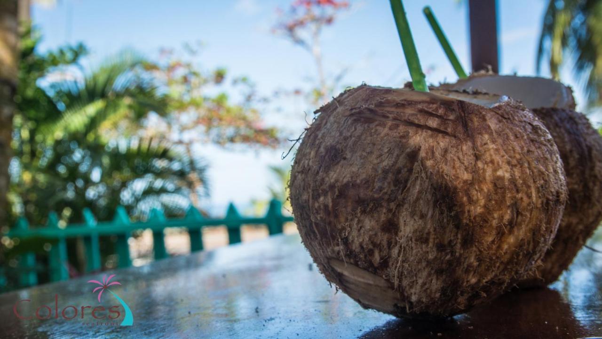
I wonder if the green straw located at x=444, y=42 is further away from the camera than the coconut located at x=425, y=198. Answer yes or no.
yes
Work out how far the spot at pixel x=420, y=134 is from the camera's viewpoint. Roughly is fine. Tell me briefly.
I'd estimate 41 cm.
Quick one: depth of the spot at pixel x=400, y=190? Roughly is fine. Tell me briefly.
Roughly 41 cm from the viewpoint.
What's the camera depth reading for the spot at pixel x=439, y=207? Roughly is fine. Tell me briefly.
About 41 cm from the camera.
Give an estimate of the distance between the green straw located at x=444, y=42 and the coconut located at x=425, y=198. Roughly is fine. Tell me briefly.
It comes to 14 cm.
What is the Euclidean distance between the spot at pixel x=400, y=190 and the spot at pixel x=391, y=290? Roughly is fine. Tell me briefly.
~6 cm
